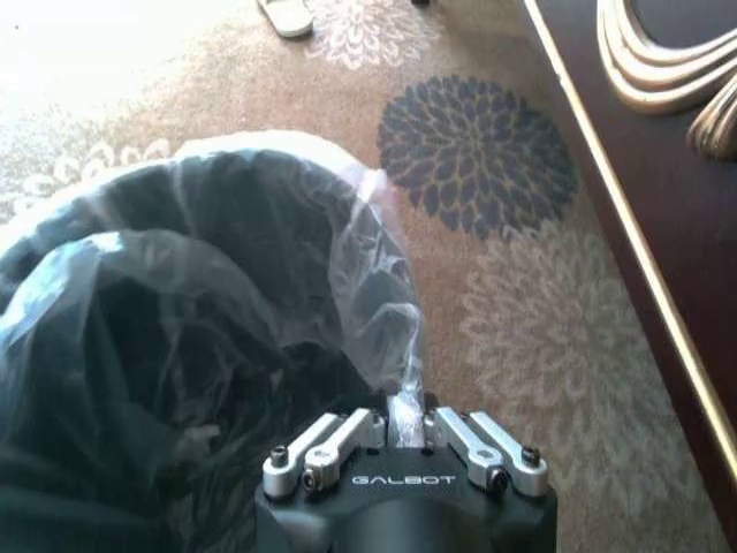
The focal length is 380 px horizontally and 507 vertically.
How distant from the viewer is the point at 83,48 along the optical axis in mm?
773

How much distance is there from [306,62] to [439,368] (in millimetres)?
584

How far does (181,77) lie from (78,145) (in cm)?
21.0

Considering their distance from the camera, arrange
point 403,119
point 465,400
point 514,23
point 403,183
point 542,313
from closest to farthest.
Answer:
point 465,400, point 542,313, point 403,183, point 403,119, point 514,23

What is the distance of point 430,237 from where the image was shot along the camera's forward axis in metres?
0.567

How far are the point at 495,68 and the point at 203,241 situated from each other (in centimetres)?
78.0

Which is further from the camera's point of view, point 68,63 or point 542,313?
point 68,63

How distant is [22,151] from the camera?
0.615 m

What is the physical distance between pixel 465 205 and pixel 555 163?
7.87 inches

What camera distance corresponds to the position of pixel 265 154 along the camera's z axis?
0.214 metres

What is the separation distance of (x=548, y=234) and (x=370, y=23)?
581 mm

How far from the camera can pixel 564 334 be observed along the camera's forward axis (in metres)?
0.496

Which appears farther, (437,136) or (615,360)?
(437,136)

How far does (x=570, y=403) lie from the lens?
448mm

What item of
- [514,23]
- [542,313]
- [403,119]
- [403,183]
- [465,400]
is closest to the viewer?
[465,400]

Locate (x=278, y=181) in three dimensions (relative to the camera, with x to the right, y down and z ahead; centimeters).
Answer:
(-5.4, -4.4, 21.7)

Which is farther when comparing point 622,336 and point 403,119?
point 403,119

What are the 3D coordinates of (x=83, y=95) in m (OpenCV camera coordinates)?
(-0.540, -0.264, 0.698)

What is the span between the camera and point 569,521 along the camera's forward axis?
15.22 inches

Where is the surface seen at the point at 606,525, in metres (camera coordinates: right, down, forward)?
(0.243, 0.188, 0.385)

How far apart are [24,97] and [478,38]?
0.926 m

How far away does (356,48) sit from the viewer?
32.70 inches

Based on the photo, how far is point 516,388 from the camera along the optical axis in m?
0.454
